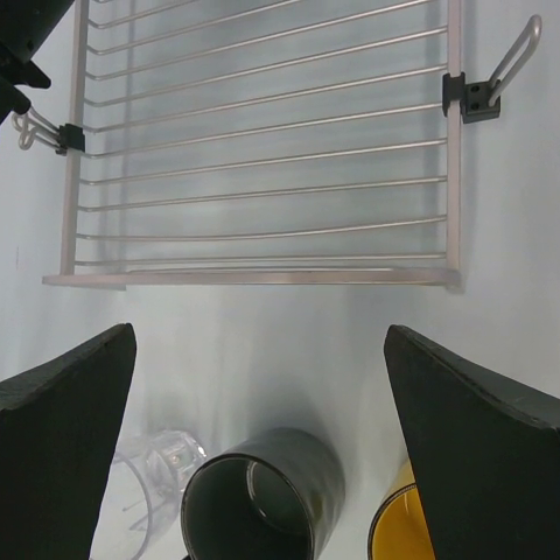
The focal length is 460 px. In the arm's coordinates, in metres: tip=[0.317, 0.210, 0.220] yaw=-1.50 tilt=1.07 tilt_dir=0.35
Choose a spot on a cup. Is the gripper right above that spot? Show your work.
Cup: at (399, 533)
Spot straight below the gripper: (388, 332)
Offset right in the image ≈ 0.014 m
Offset up in the image ≈ -0.116 m
Image right, in the arm's axes = (cos(yaw), sin(yaw)) = (cos(-1.50), sin(-1.50)) = (0.071, -0.997)
Image up, in the arm's axes = (-sin(yaw), cos(yaw)) = (0.997, 0.071)
Move = offset right × image right + offset up × image up = 0.014 × (0.071, -0.997) + (-0.116) × (0.997, 0.071) = (-0.115, -0.022) m
Target = tip + move = (0.317, 0.210) + (-0.115, -0.022) = (0.202, 0.188) m
Length of the move = √((-0.115)² + (-0.022)²) = 0.117 m
Lined up (within 0.02 m)? 0.117 ≥ 0.02, so no
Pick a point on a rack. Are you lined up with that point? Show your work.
Rack: at (272, 142)
Spot straight below the gripper: (388, 332)
Offset right in the image ≈ -0.084 m
Offset up in the image ≈ 0.154 m
Image right, in the arm's axes = (cos(yaw), sin(yaw)) = (cos(-1.50), sin(-1.50)) = (0.071, -0.997)
Image up, in the arm's axes = (-sin(yaw), cos(yaw)) = (0.997, 0.071)
Move = offset right × image right + offset up × image up = -0.084 × (0.071, -0.997) + 0.154 × (0.997, 0.071) = (0.148, 0.095) m
Target = tip + move = (0.317, 0.210) + (0.148, 0.095) = (0.465, 0.305) m
Length of the move = √(0.148² + 0.095²) = 0.176 m
Lined up (within 0.02 m)? 0.176 ≥ 0.02, so no
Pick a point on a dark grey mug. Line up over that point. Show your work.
Dark grey mug: at (264, 501)
Spot straight below the gripper: (388, 332)
Offset right in the image ≈ -0.098 m
Offset up in the image ≈ -0.129 m
Image right, in the arm's axes = (cos(yaw), sin(yaw)) = (cos(-1.50), sin(-1.50)) = (0.071, -0.997)
Image up, in the arm's axes = (-sin(yaw), cos(yaw)) = (0.997, 0.071)
Move = offset right × image right + offset up × image up = -0.098 × (0.071, -0.997) + (-0.129) × (0.997, 0.071) = (-0.136, 0.089) m
Target = tip + move = (0.317, 0.210) + (-0.136, 0.089) = (0.181, 0.299) m
Length of the move = √((-0.136)² + 0.089²) = 0.163 m
Lined up before moving (within 0.02 m)? 0.163 ≥ 0.02, so no
